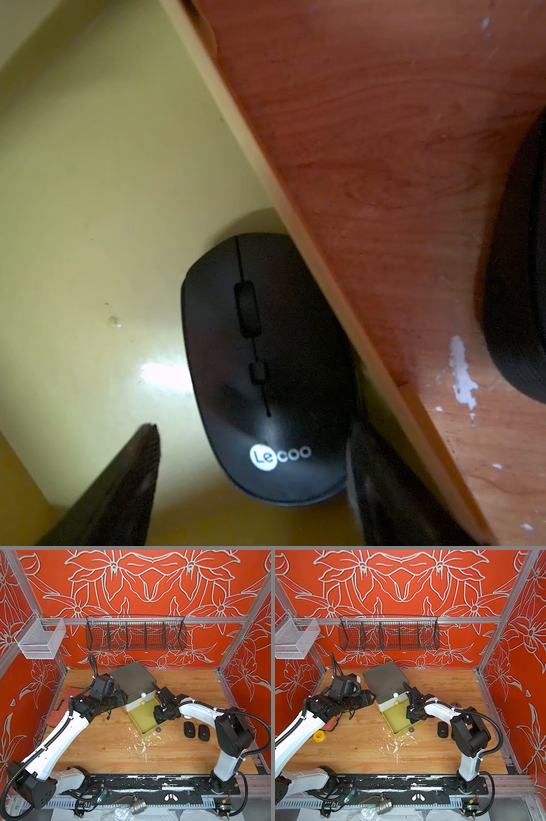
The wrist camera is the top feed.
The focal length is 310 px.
The gripper-frame move from the fingertips to the yellow drawer at (42, 212) is 3.9 in to the left, 1.9 in up and 2.8 in forward.
For the fingers to point right at the black mouse at (263, 369), the wrist-cam view says move up.
Only counting the approach direction, the black mouse at (263, 369) is forward of the fingertip plane by 0.5 in.
